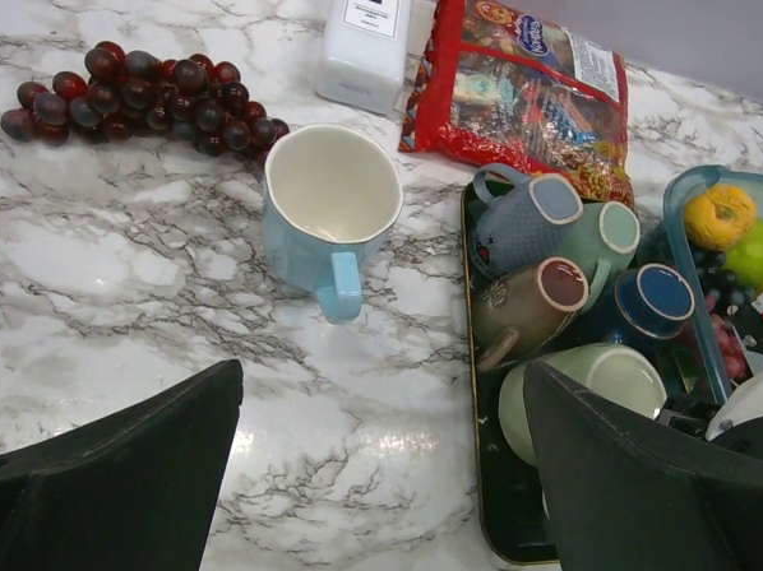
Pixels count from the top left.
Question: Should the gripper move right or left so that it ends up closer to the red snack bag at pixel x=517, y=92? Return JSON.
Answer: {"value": "right"}

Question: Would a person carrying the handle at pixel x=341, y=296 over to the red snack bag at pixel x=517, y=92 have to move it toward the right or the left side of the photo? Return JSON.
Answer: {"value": "right"}

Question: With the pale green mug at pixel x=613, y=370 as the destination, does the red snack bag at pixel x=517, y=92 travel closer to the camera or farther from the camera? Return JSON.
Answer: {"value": "closer"}

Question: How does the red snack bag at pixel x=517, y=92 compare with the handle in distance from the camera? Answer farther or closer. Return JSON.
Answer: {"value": "farther"}

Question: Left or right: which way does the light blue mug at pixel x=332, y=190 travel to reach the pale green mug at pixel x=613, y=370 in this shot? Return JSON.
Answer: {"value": "right"}

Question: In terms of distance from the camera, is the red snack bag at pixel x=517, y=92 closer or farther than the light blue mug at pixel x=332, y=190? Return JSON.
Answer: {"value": "farther"}

